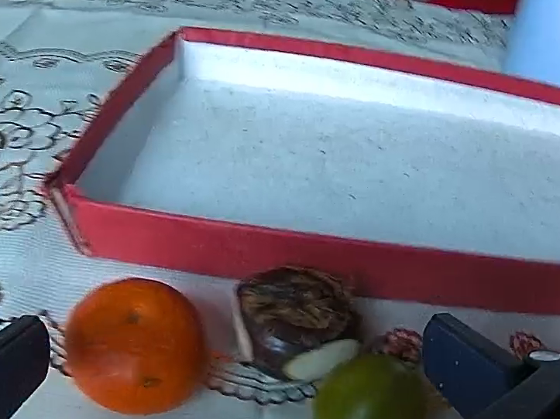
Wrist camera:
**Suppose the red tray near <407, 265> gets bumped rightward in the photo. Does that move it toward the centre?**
no

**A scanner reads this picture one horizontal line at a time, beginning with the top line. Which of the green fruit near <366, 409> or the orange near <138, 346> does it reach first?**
the orange

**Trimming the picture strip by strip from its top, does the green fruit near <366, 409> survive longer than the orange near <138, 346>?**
yes

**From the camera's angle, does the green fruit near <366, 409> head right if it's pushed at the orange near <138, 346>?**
no

